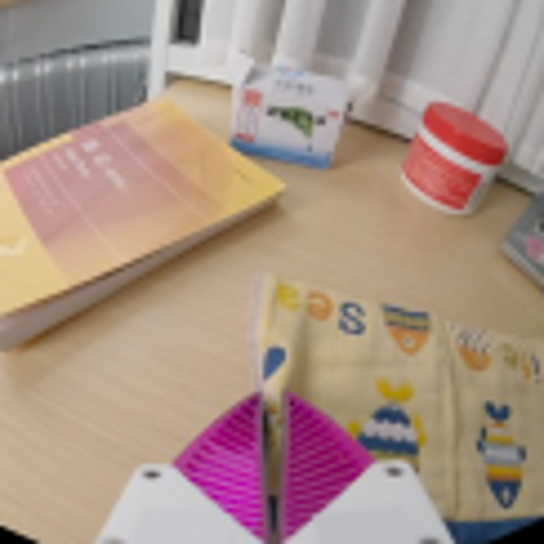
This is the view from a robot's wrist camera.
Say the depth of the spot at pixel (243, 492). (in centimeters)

Looks like 9.0cm.

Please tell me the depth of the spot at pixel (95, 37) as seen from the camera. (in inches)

Its depth is about 22.3in.

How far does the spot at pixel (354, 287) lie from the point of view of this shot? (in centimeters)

Maybe 27.4cm.

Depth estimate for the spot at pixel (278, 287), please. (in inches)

Looks like 9.8in.

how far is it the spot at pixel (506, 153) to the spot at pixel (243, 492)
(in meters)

That's roughly 0.379m.

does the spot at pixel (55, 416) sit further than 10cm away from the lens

yep

